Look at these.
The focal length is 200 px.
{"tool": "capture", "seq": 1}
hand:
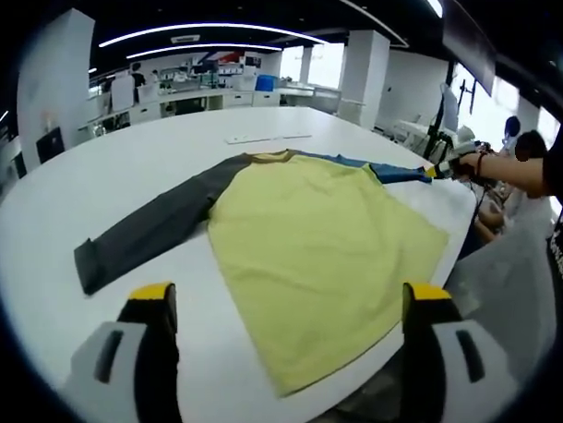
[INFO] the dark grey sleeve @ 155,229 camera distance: 24 cm
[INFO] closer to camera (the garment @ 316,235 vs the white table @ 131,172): The garment
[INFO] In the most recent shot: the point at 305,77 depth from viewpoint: 492 cm
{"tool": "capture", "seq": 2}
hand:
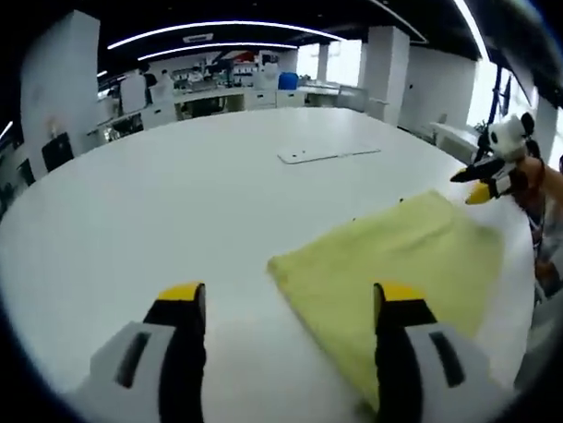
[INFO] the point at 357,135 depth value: 57 cm
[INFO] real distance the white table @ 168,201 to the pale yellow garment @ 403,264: 35 cm
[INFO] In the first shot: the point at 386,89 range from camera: 362 cm
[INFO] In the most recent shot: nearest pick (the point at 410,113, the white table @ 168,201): The white table @ 168,201
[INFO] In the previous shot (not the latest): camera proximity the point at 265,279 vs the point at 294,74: The point at 265,279
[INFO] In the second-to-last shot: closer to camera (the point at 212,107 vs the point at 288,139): The point at 288,139
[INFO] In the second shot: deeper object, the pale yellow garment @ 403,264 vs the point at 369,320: The pale yellow garment @ 403,264
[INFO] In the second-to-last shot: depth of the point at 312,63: 454 cm
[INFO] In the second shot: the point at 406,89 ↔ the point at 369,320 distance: 517 cm
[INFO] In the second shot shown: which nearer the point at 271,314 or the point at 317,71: The point at 271,314
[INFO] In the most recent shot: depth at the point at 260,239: 23 cm
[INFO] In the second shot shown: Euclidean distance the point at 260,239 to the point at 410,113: 500 cm
